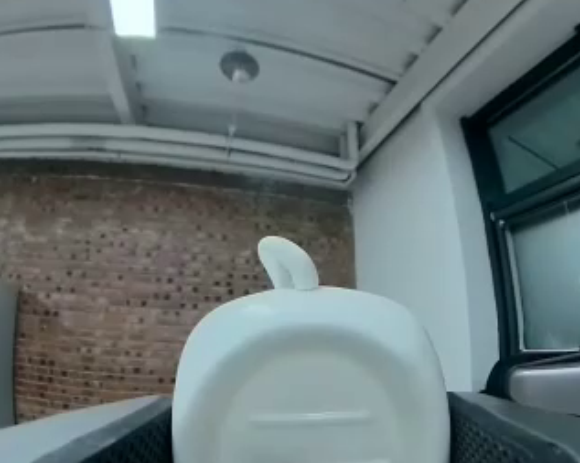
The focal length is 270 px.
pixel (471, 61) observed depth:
122 cm.
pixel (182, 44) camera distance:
146 cm.
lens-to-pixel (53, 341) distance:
145 cm.
